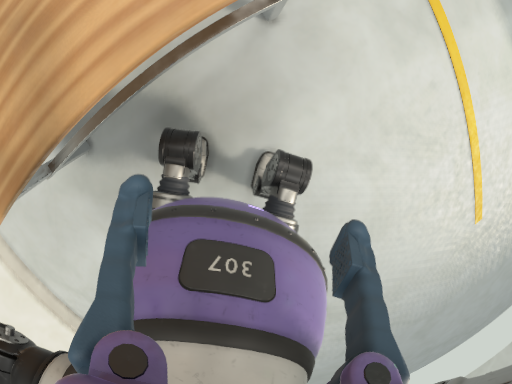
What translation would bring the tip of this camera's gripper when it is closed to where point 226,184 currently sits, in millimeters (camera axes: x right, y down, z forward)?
(-132, -50, 1046)

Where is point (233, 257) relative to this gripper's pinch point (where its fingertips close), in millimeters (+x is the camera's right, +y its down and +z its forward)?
(-23, 65, 173)

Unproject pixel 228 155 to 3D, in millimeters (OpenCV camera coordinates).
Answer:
(-121, -161, 1121)

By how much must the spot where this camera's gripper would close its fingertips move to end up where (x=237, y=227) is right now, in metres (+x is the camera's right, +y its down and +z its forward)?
(-0.022, 0.035, 0.226)

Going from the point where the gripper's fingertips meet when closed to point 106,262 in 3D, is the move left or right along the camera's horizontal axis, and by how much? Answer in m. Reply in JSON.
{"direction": "left", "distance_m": 0.044}

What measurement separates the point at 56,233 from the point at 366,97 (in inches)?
75.05

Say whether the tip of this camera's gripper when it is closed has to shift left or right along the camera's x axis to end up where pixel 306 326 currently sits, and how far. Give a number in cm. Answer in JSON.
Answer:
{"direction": "right", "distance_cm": 6.8}

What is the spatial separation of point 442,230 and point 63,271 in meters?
2.64

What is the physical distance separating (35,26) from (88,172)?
100.6cm

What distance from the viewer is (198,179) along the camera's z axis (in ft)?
3.30

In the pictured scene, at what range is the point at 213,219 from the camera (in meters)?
0.36

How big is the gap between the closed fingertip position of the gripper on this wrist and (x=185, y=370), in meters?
0.17

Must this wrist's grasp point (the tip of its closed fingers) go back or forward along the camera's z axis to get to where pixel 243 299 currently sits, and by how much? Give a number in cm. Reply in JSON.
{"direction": "forward", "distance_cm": 13.2}

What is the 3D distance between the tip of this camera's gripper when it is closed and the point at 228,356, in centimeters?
16.7

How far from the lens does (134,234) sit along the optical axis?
0.09 metres

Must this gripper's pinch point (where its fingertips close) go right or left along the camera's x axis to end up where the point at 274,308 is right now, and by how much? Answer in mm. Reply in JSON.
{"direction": "right", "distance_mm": 25}

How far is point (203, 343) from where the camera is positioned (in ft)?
0.72

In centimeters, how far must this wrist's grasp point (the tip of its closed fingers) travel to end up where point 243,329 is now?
16.2

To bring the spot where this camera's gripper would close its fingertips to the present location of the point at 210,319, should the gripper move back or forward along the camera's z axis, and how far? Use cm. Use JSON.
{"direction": "forward", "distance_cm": 10.6}

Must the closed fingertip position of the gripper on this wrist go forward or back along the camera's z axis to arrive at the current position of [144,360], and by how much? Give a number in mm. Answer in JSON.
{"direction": "back", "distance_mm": 90}
